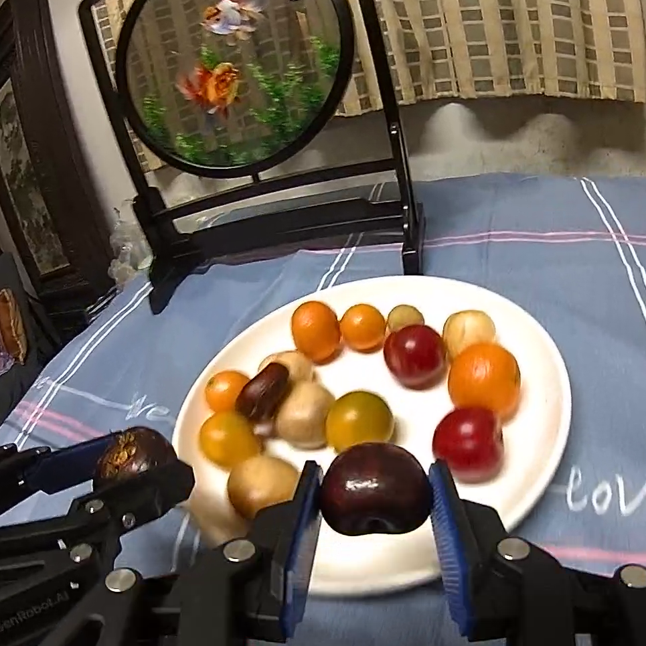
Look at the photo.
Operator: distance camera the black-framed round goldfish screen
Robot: 0.332 metres.
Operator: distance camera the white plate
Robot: 0.183 metres.
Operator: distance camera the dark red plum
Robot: 0.104 metres.
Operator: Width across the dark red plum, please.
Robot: 0.030 metres.
